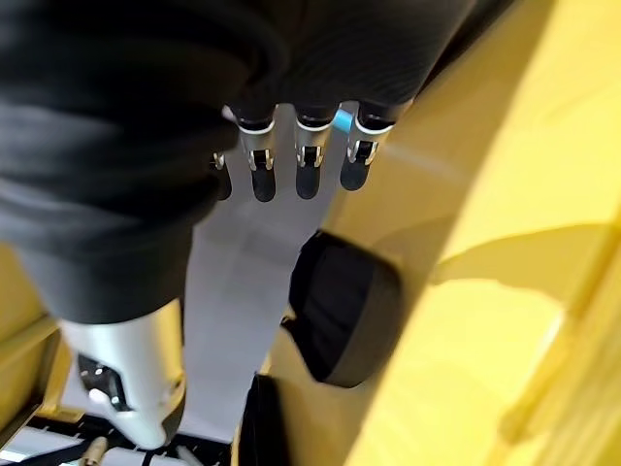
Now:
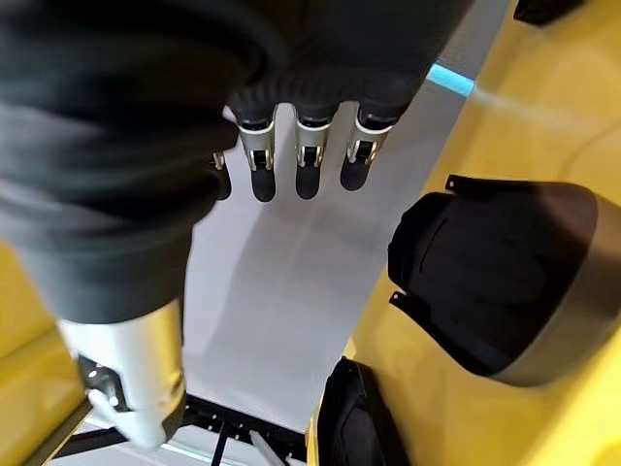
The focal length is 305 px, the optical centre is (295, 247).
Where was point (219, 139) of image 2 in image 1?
on the gripper
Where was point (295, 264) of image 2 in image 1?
[229, 288]
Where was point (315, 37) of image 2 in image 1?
on the gripper
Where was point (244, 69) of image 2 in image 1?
on the gripper
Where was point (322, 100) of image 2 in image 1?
on the gripper
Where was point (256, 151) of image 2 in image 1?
on the gripper
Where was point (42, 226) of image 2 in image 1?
on the gripper
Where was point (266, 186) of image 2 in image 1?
on the gripper
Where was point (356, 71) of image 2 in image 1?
on the gripper
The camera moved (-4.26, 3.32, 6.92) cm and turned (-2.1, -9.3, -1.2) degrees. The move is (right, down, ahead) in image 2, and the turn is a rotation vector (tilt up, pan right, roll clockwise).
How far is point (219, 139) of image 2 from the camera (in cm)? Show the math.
Same point in image 1: it moves with the camera, so can't triangulate
Depth by eye ~ 6.0 cm
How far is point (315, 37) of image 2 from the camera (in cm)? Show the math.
Same point in image 1: it moves with the camera, so can't triangulate
Depth by eye ~ 6.5 cm
